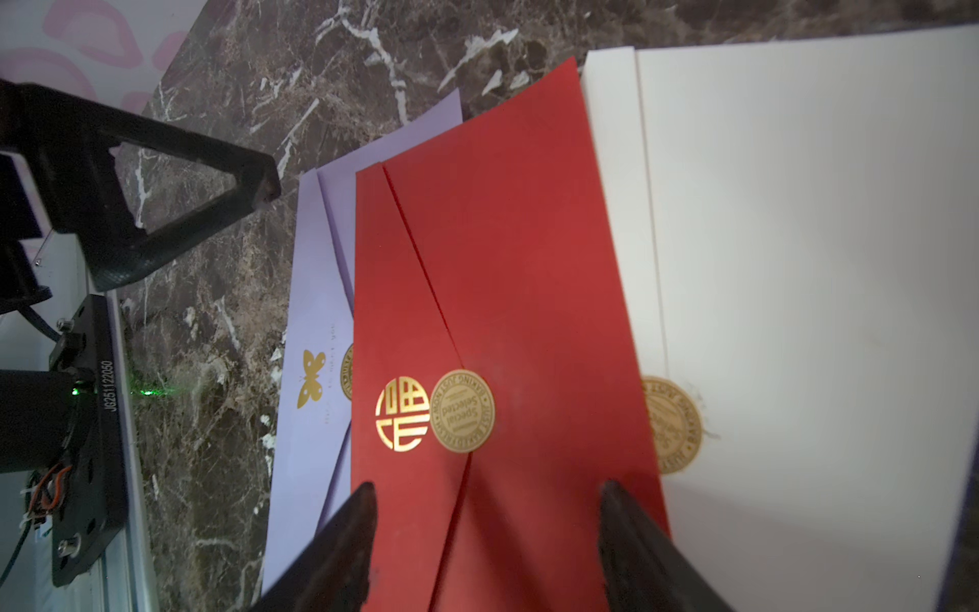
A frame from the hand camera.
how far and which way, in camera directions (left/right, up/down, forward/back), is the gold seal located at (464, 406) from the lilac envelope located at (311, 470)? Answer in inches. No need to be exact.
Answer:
3 inches right, 1 inch up, 1 inch back
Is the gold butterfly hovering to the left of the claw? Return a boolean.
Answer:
True
